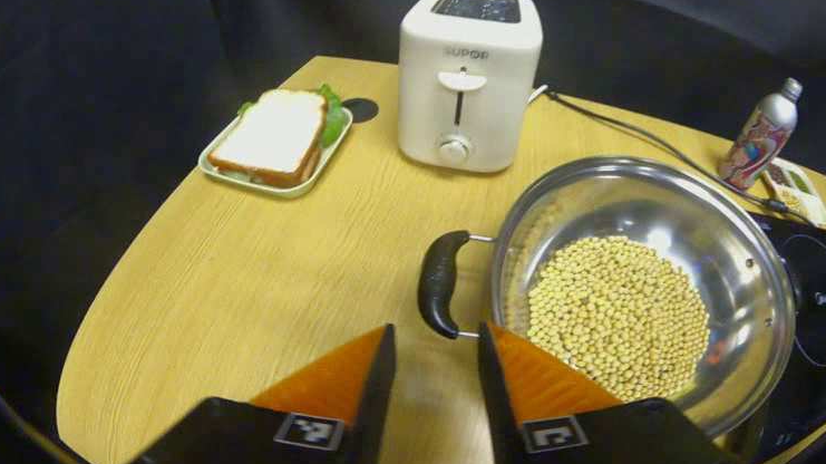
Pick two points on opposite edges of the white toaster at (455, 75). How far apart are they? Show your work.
Actual size ≈ 11.7 cm
Edges: (399, 67), (533, 88)
Size in pixels = √((533 - 399)² + (88 - 67)²) = 136 px
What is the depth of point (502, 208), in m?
0.34
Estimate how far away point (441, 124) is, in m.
0.32
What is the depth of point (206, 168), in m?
0.30
